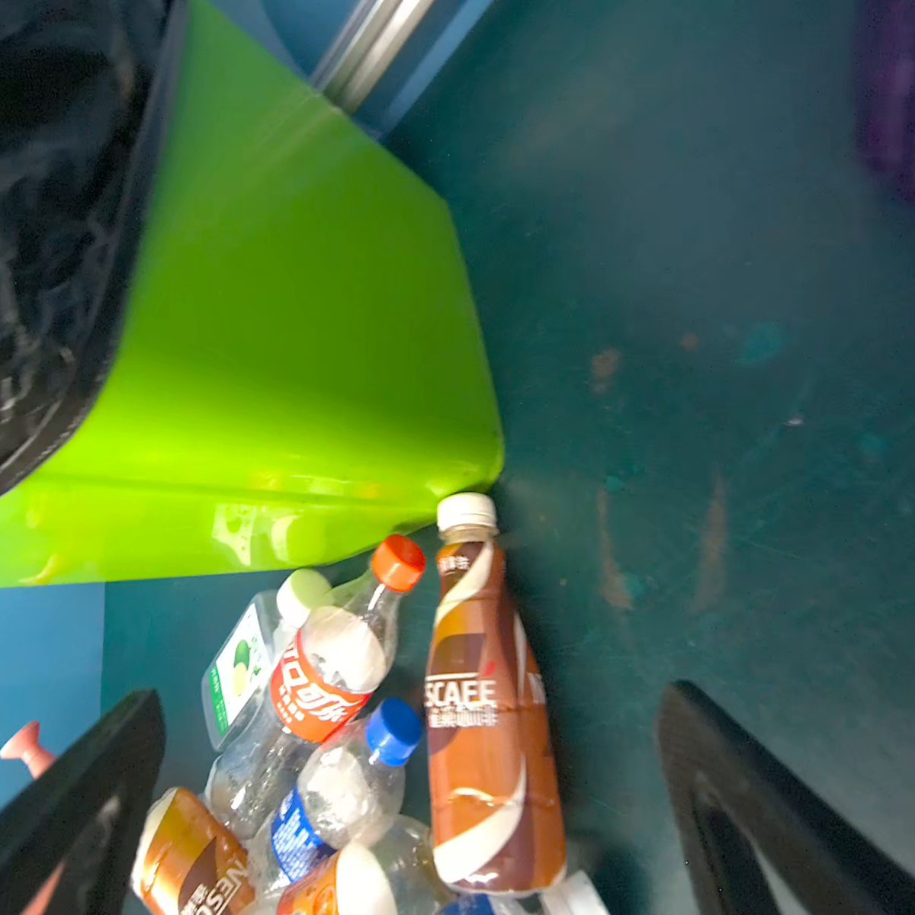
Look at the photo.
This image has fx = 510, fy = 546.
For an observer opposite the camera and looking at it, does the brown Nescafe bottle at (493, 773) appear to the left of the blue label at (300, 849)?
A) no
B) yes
B) yes

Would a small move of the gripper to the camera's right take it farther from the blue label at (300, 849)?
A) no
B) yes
B) yes

